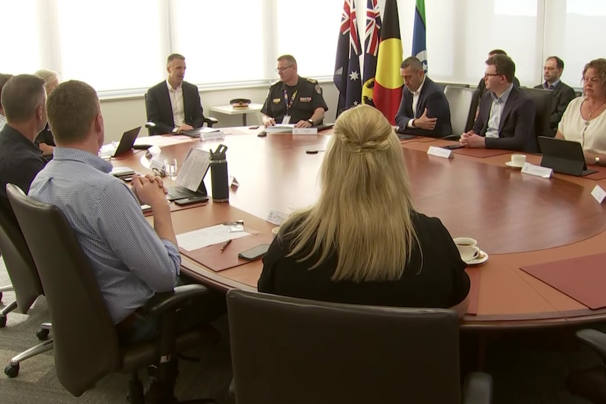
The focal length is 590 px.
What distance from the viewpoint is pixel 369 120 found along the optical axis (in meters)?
1.43

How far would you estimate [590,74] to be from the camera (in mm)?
3390

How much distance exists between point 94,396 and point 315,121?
3493 mm

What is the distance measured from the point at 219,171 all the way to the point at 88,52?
3724 mm

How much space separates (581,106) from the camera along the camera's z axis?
3.64 m

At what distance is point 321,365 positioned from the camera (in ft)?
3.76

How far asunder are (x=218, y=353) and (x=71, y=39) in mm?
4096

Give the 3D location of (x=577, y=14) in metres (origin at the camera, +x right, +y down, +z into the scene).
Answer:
(2.48, -1.69, 5.28)

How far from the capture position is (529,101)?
3795 mm

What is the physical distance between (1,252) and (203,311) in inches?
37.1

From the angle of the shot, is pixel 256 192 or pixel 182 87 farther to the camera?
pixel 182 87

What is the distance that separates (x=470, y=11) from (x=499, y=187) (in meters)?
4.12

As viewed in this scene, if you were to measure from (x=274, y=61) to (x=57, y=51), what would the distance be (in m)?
2.58

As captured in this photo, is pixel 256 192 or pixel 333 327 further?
pixel 256 192

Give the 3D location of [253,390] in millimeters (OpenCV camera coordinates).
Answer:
(-105, 396, 1236)

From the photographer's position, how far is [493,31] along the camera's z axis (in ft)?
20.0

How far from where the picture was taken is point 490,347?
8.88 feet

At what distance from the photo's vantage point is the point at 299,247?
4.56 ft

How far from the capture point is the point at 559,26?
5483 millimetres

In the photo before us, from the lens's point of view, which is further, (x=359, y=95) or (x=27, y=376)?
(x=359, y=95)

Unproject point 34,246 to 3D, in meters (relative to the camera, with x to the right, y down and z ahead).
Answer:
(-0.79, 0.13, 1.74)

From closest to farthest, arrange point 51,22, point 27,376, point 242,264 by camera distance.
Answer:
point 242,264, point 27,376, point 51,22

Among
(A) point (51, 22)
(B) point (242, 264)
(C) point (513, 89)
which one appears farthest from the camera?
(A) point (51, 22)
